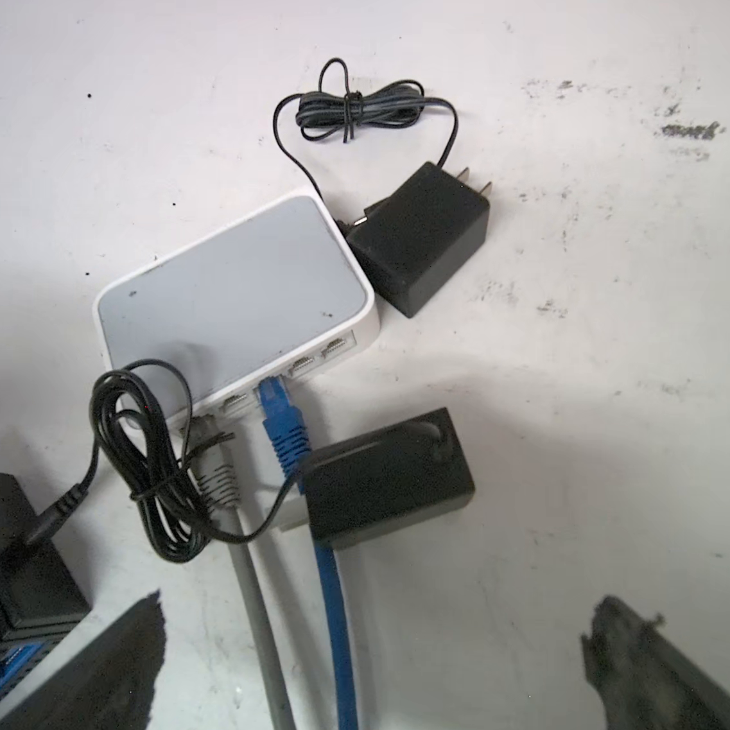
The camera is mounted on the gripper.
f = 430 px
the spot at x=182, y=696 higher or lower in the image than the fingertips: lower
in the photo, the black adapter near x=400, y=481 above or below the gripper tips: above
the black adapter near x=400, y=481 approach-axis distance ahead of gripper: 0.037 m
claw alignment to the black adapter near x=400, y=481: right: 0.008 m; up: 0.004 m
